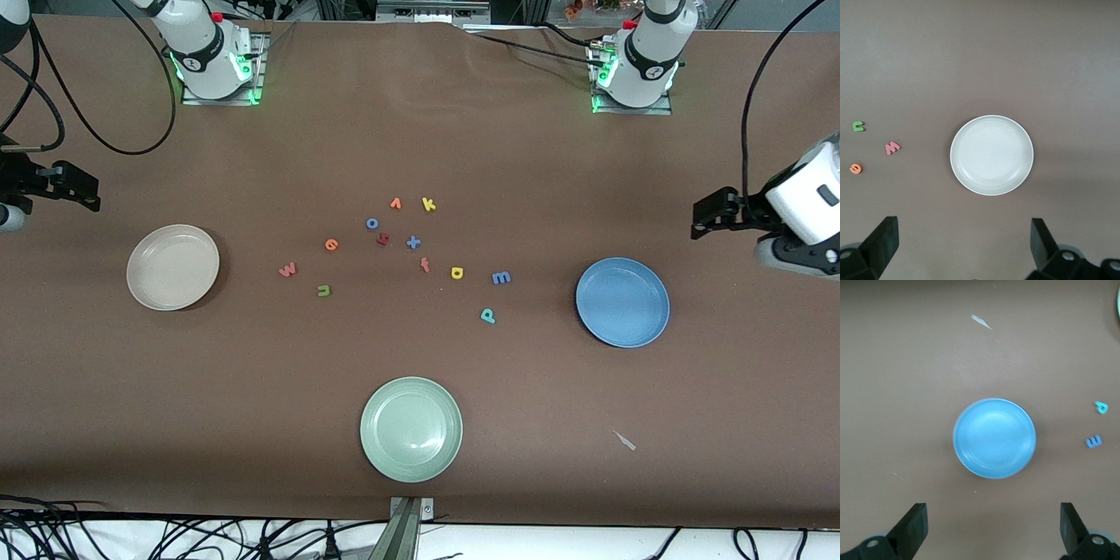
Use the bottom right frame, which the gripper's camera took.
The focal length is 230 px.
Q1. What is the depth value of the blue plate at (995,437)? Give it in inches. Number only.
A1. 22.2

